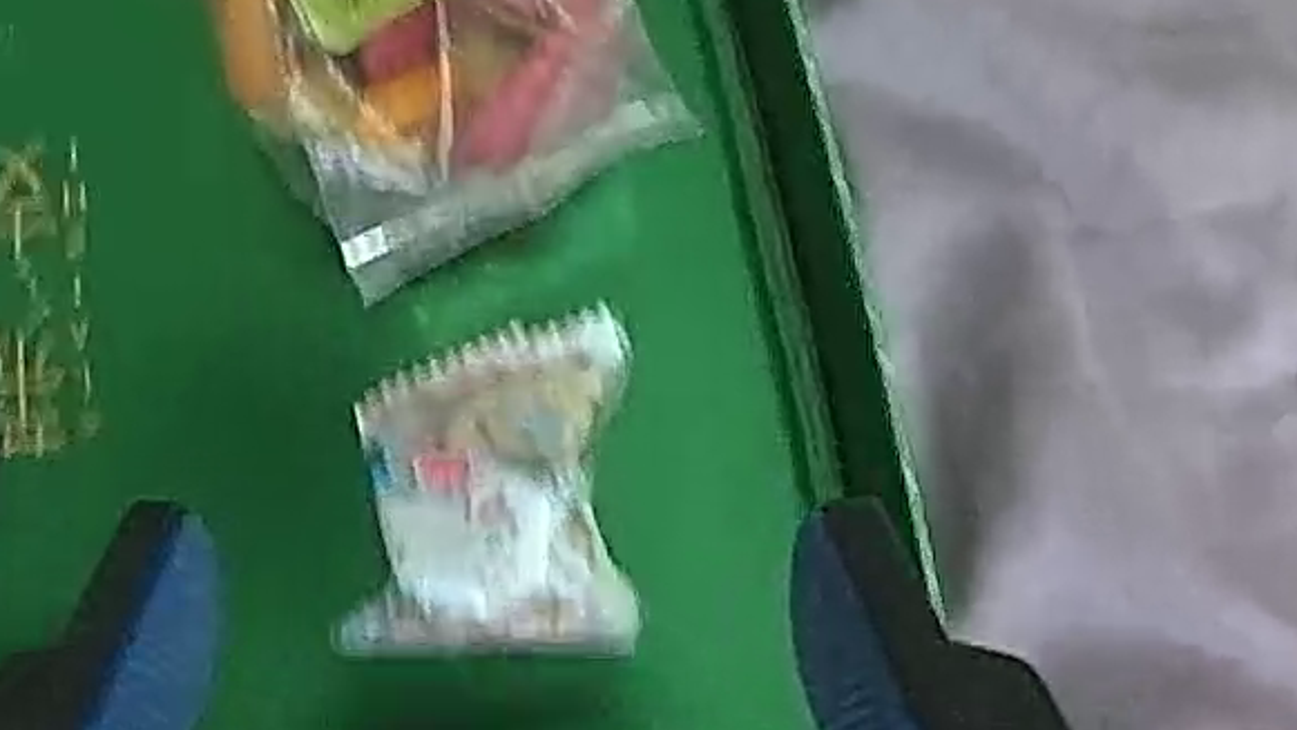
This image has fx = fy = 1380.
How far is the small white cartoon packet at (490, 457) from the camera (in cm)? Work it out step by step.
True span ≈ 5.2 cm
Edge pixels: (490, 333), (490, 657)
Apparent span = 657 - 333 = 324 px
Depth = focal length × true span / apparent span = 1380 × 5.2 / 324 = 22.1 cm
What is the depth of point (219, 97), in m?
0.259
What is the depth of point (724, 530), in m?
0.225
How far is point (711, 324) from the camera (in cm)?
24.1
